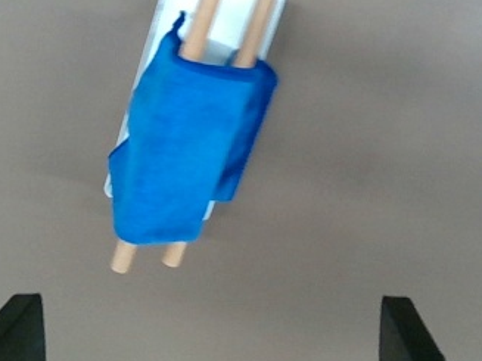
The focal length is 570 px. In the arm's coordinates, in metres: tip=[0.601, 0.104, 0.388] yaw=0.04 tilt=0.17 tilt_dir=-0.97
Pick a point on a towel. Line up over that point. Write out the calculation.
Towel: pixel (195, 115)
Where the gripper would land: (200, 117)
Error right in the image ≈ -0.004 m
Error up in the image ≈ 0.002 m
Image right, in the arm's axes = (cos(yaw), sin(yaw)) = (cos(0.04), sin(0.04)) = (0.999, 0.040)
Image up, in the arm's axes = (-sin(yaw), cos(yaw)) = (-0.040, 0.999)
Move = error right × image right + error up × image up = -0.004 × (0.999, 0.040) + 0.002 × (-0.040, 0.999) = (-0.004, 0.002) m
New position = tip + move = (0.601, 0.104) + (-0.004, 0.002) = (0.597, 0.106) m
Distance to move = √((-0.004)² + 0.002²) = 0.004 m
Already lined up (within 0.02 m)? 0.004 < 0.02, so yes
